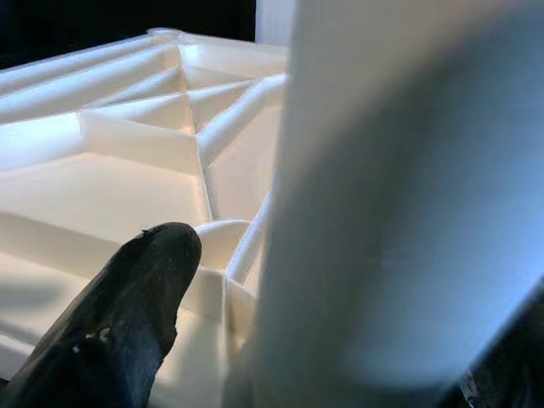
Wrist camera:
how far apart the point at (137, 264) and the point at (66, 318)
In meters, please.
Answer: It comes to 0.015 m.
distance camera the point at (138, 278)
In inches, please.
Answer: Approximately 2.7 in.
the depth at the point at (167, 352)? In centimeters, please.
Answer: 7.4 cm or so.
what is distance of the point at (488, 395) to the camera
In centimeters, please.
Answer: Close to 6.0 cm.
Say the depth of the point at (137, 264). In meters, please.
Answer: About 0.070 m.
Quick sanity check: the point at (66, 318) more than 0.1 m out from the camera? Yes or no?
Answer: No
